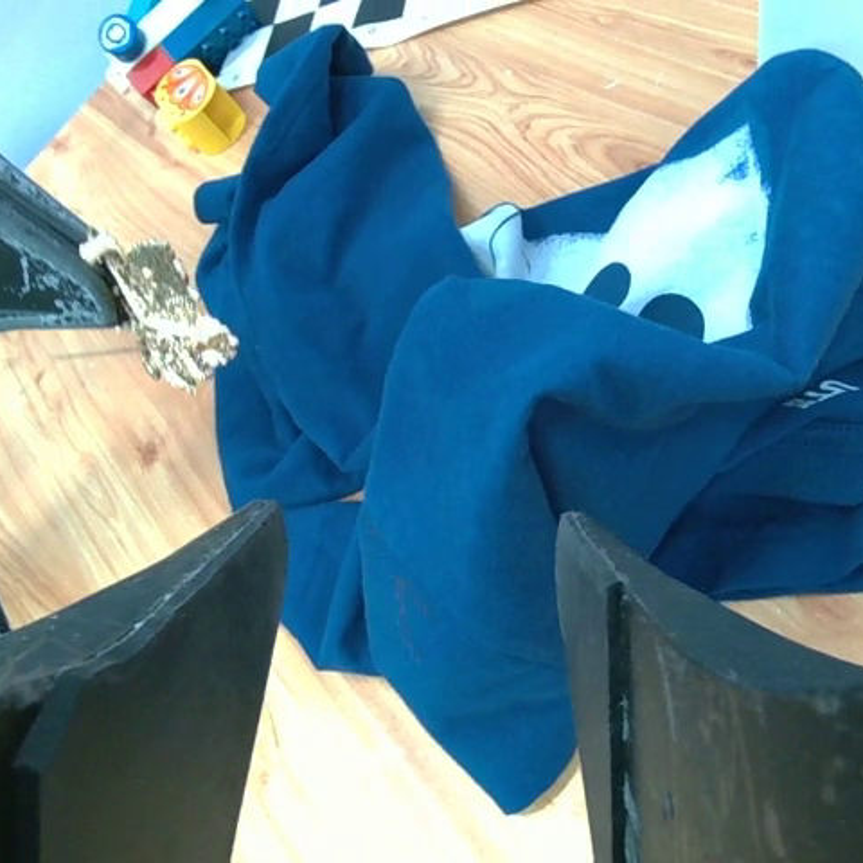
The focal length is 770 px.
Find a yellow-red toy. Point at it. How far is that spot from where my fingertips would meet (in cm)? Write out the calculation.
Where the fingertips would meet: at (418, 520), depth ≈ 14.9 cm
Yellow-red toy: at (198, 108), depth ≈ 47.4 cm
Forward = object depth − fingertip depth = 47.4 − 14.9 = 32.5 cm
Right of the fingertips ≈ -14.9 cm
Down from the fingertips ≈ -21.5 cm
Straight-line distance = √(forward² + right² + down²) = √(32.5² + (-14.9)² + (-21.5)²) = 41.7 cm
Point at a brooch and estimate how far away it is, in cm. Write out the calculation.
Pixel: (166, 315)
Opposite edges: (104, 232), (207, 377)
Span in pixels = √((207 − 104)² + (377 − 232)²) = 178 px
True span ≈ 3.8 cm
Depth = focal length × true span ÷ span in pixels = 770 × 3.8 ÷ 178 = 16.4 cm
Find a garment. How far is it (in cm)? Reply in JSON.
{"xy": [560, 378], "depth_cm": 17.8}
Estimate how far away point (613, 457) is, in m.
0.208
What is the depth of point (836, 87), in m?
0.240
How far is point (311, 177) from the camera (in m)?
0.375
